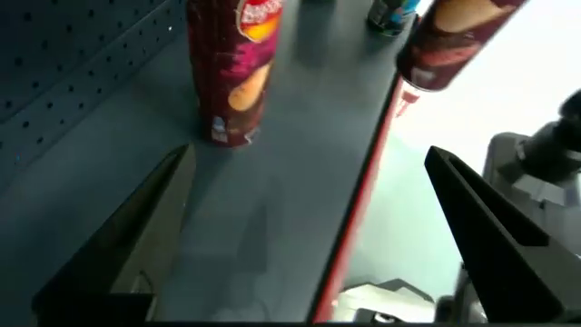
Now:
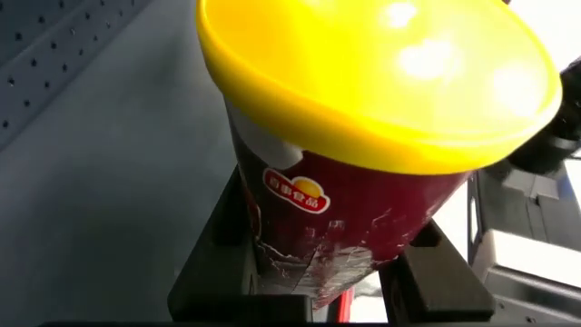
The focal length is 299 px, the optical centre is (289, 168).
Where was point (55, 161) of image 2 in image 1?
[160, 94]
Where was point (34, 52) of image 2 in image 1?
[158, 15]
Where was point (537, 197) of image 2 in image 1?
[544, 202]
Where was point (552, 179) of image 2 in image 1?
[560, 187]
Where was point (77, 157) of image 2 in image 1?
[175, 94]
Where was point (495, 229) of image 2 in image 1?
hidden
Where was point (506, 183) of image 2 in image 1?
[516, 185]
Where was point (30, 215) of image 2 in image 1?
[142, 127]
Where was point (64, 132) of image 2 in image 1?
[167, 76]
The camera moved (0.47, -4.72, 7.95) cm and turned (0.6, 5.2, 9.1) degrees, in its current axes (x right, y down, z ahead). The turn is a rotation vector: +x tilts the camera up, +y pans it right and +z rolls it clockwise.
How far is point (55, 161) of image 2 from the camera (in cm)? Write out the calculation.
In image 1: (160, 94)
Lens distortion: small
With the camera's turn undone = (160, 94) rotated by (-0.6, -5.2, -9.1) degrees = (116, 118)
Parallax in x = 116 − 55 = 61 px
Pixels from centre = 116 − 289 = -173 px
Depth = (focal length × move right − pixels from centre × move ahead) / parallax = (299 × 0.47 − (-173) × 7.95) / 61 = (140.53 − (-1375.35)) / 61 = 1515.88 / 61 = 24.9 cm
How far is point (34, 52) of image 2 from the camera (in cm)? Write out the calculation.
In image 1: (158, 15)
Lens distortion: small
With the camera's turn undone = (158, 15) rotated by (-0.6, -5.2, -9.1) degrees = (101, 37)
Parallax in x = 101 − 34 = 67 px
Pixels from centre = 101 − 289 = -188 px
Depth = (focal length × move right − pixels from centre × move ahead) / parallax = (299 × 0.47 − (-188) × 7.95) / 67 = (140.53 − (-1494.6)) / 67 = 1635.13 / 67 = 24.4 cm
